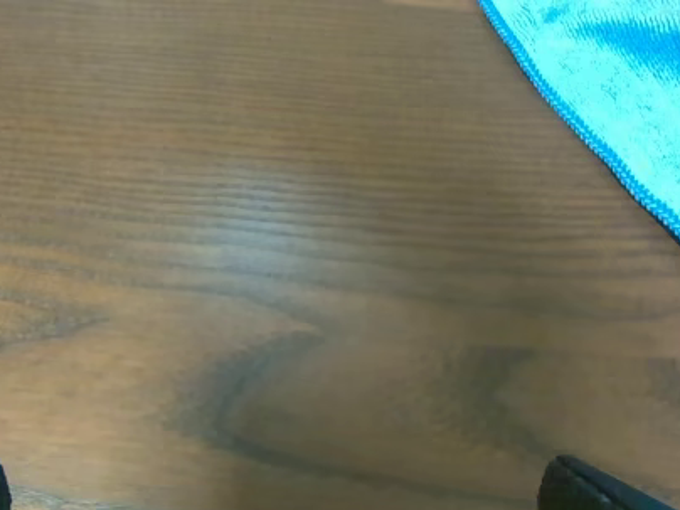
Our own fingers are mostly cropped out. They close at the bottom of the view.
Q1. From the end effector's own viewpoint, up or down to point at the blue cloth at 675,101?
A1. up

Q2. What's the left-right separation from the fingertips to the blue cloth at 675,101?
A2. right: 18.6 centimeters

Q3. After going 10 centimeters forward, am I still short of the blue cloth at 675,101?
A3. yes

